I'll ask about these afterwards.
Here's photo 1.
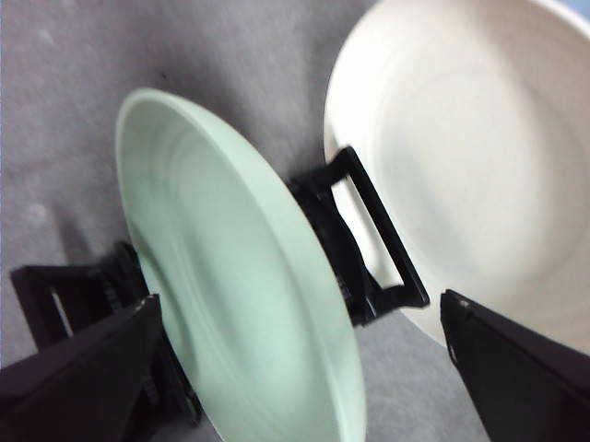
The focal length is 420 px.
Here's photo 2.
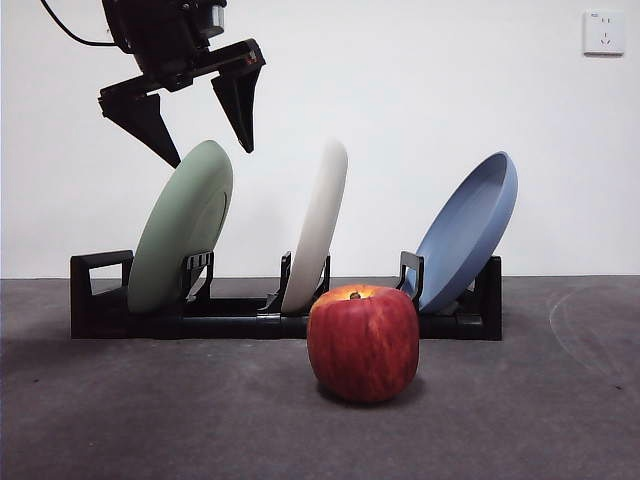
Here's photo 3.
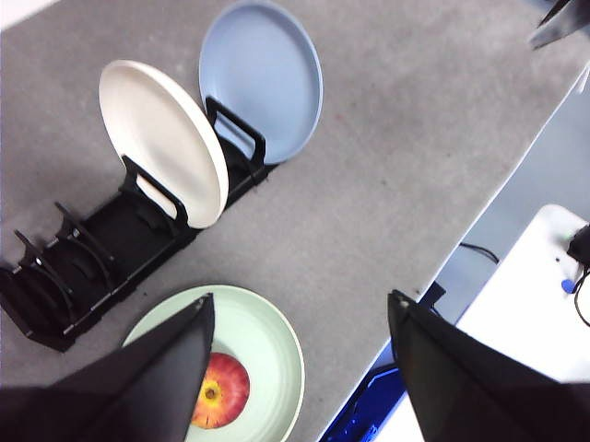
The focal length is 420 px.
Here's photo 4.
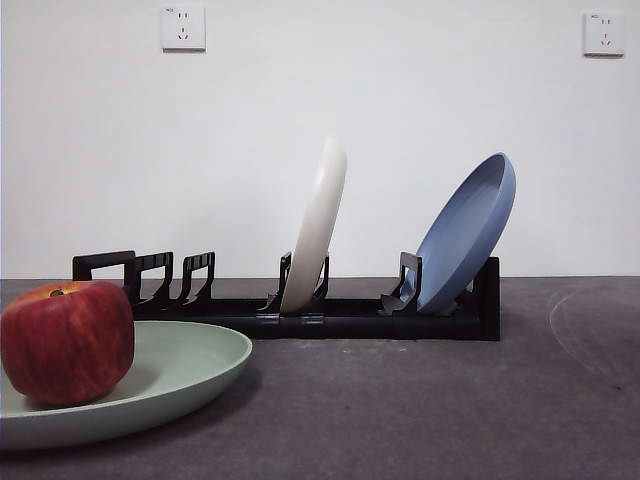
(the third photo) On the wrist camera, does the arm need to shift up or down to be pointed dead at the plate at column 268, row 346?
Down.
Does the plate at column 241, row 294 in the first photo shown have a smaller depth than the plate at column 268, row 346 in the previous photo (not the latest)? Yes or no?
Yes.
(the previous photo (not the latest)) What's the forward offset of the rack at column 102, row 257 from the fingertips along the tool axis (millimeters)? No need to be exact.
About 293 millimeters.
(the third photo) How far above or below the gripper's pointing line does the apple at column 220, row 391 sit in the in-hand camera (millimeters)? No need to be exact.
Down: 219 millimeters.
